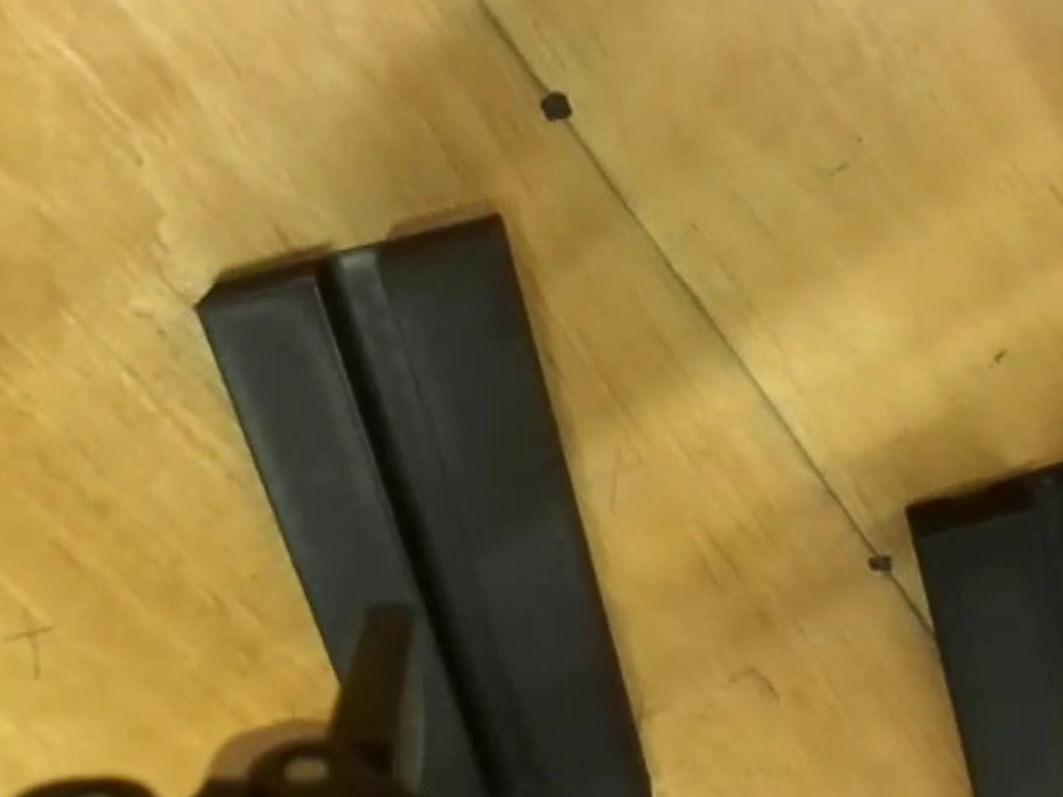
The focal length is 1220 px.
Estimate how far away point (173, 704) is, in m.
0.303
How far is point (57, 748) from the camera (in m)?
0.310
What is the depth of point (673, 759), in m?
0.309
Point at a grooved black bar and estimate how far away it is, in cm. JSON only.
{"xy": [268, 321], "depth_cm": 24.1}
